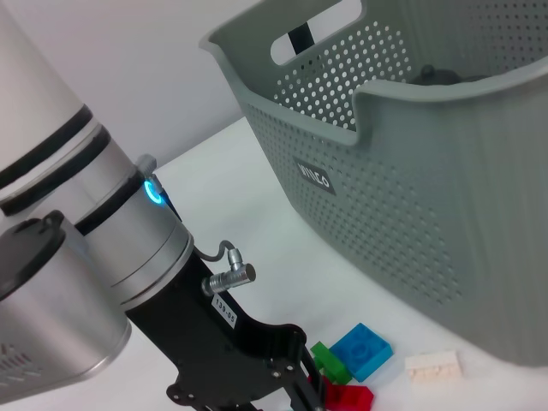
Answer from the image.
nearer to lens (the bin at (411, 215) / the red block at (347, 396)) ... the bin
length (the cream block at (434, 367)) ... 3 centimetres
the blue block at (361, 351) depth value ... 35 centimetres
